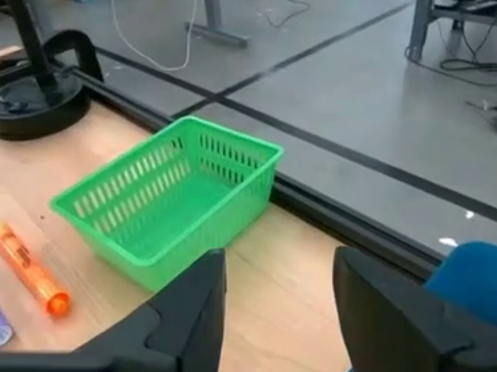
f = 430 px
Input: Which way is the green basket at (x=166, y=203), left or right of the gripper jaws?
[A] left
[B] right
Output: A
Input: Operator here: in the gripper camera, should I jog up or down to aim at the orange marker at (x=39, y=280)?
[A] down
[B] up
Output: A
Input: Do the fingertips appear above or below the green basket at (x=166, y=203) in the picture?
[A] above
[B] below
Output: B
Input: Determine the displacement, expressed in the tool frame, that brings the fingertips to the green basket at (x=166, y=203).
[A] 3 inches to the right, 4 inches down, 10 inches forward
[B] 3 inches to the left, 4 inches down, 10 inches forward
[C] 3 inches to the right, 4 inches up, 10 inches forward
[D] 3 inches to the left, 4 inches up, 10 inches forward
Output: B
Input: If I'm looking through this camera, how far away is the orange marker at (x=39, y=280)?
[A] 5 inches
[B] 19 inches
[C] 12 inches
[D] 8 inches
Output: C
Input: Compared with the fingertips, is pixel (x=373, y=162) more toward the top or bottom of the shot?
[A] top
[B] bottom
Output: A
